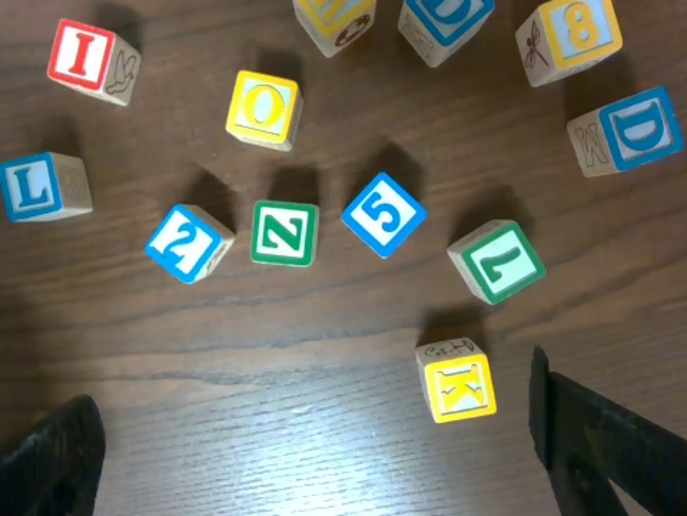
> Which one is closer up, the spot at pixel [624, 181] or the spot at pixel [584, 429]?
the spot at pixel [584, 429]
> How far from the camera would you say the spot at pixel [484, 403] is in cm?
~22.8 cm
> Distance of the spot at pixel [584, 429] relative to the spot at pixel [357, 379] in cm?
~18.2 cm
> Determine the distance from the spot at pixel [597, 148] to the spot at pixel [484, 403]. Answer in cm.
~13.2 cm
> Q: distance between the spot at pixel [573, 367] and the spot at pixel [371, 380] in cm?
~10.8 cm
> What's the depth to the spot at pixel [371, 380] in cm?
~25.9 cm
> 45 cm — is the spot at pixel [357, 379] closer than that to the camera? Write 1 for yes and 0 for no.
1
